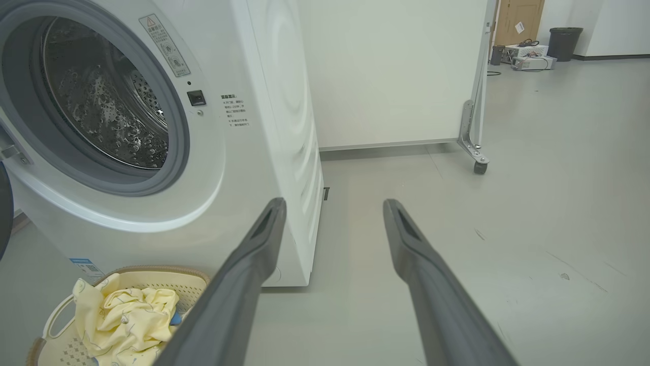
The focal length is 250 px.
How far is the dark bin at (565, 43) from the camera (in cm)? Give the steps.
Physical size ≈ 20.6 cm
Endpoints: (549, 42), (575, 45)
Size in the image = sqrt((575 - 549)^2 + (45 - 42)^2) = 26 px
Distance = focal length * physical size / size in the image = 250 * 20.6 / 26 = 198.1 cm
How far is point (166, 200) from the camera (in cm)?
43.5
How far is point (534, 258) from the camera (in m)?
0.538
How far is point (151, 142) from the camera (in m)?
0.636
